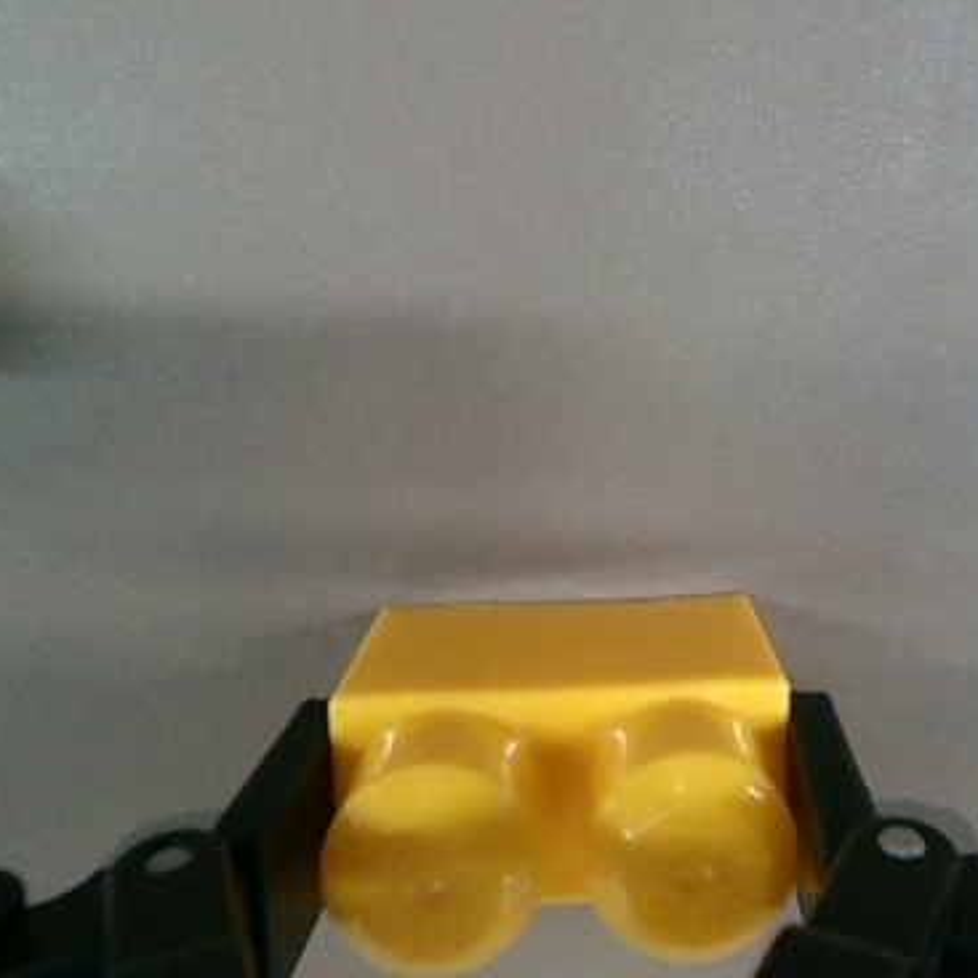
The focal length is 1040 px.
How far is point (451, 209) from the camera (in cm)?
16.8
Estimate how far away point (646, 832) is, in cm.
12.3
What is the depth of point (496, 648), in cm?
15.3
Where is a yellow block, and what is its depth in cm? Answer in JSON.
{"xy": [568, 750], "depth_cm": 13.7}
